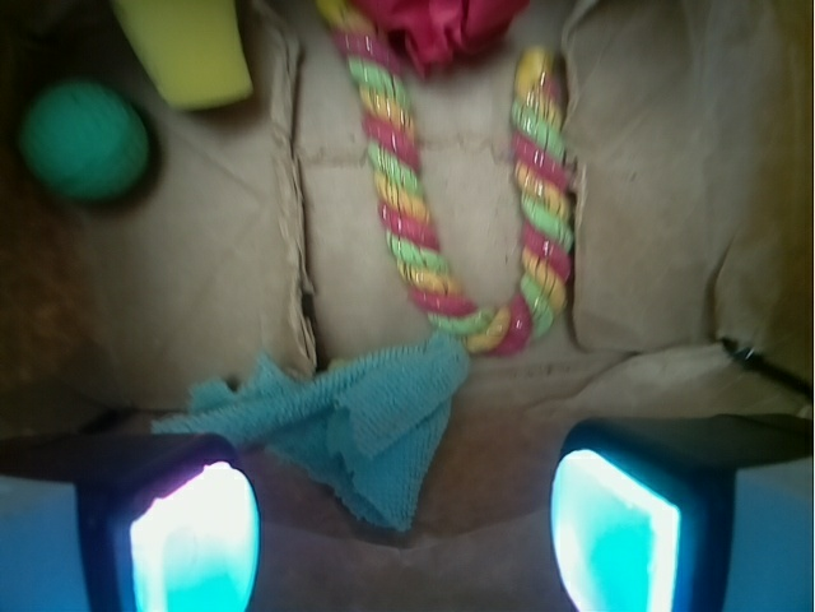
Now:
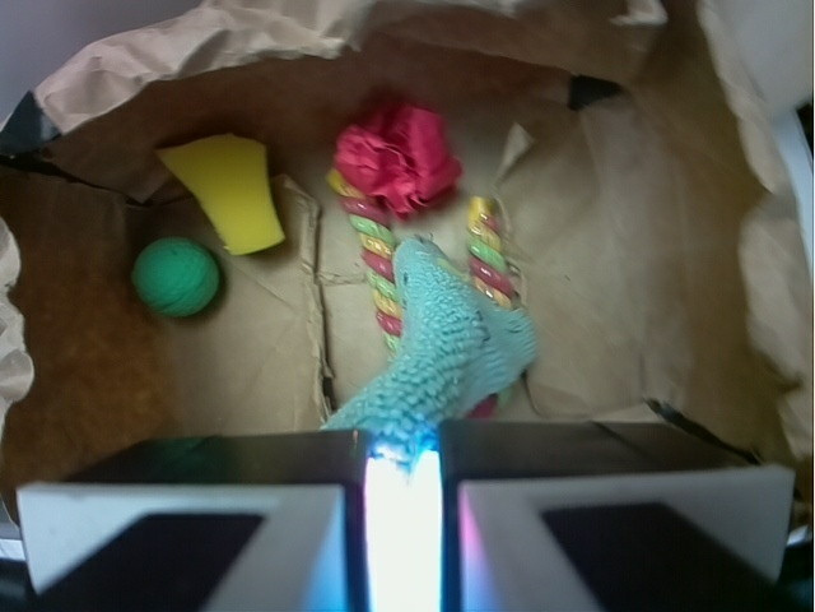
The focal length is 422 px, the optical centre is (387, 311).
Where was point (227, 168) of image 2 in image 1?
out of view
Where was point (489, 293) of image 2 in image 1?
[538, 189]
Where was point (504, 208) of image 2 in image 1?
[574, 69]
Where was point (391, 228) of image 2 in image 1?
[406, 86]
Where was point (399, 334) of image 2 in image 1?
[410, 238]
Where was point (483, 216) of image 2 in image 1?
[540, 78]
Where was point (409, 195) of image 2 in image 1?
[450, 29]
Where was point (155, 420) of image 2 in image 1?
[68, 346]
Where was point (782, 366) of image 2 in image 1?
out of view
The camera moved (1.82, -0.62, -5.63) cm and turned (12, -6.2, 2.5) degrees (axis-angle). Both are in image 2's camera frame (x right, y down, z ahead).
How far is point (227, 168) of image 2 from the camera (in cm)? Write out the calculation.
Same point in image 1: out of view, so can't triangulate
Estimated depth ≈ 18.0 cm
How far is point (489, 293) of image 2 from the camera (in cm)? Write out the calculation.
Same point in image 1: (538, 189)
Lens distortion: small
Corrected for the turn = (538, 189) rotated by (-12, 6.2, -2.5) degrees = (581, 270)
Parallax in x = 581 - 489 = 92 px
Pixels from centre = 581 - 387 = 194 px
Depth = (focal length × move right - pixels from centre × move ahead) / parallax = (422 × 1.82 - 194 × (-5.63)) / 92 = (768.04 - (-1092.22)) / 92 = 1860.26 / 92 = 20.2 cm
